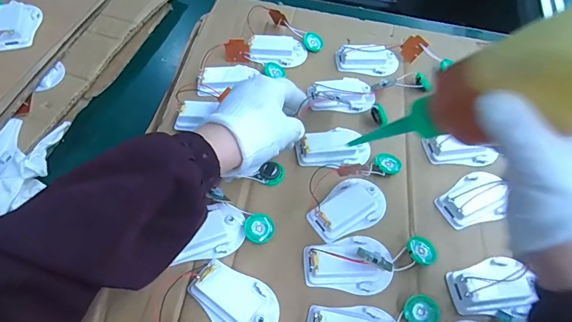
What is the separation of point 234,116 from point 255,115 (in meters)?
0.02

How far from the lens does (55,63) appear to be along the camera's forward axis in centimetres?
47.1

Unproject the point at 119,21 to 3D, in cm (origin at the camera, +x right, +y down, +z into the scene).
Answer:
(-22.8, -19.1, 52.5)

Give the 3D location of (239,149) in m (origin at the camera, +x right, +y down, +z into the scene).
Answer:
(-0.036, -0.009, 0.297)

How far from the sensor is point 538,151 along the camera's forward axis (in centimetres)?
20.8

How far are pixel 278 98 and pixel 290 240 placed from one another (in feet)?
0.44

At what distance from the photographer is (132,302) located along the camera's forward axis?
33.2 cm

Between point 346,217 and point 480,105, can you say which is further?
point 346,217

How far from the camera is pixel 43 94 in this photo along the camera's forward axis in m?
0.46

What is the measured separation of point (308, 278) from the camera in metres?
0.34

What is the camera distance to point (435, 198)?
0.40 m

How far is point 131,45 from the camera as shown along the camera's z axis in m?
0.54

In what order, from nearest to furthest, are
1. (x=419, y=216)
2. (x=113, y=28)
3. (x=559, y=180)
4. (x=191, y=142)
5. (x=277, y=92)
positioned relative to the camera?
(x=559, y=180), (x=191, y=142), (x=277, y=92), (x=419, y=216), (x=113, y=28)

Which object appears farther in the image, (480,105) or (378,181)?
(378,181)

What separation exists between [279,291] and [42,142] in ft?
1.01

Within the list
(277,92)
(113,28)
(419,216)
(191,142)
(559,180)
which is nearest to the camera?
(559,180)

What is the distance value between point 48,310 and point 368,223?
0.27 m

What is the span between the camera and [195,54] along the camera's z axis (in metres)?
0.49

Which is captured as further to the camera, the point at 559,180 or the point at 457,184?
the point at 457,184

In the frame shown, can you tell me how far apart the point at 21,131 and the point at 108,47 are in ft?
0.48

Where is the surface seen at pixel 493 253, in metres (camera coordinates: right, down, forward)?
(0.194, 0.087, 0.360)

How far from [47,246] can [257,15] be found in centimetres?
41.1

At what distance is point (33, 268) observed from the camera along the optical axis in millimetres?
207
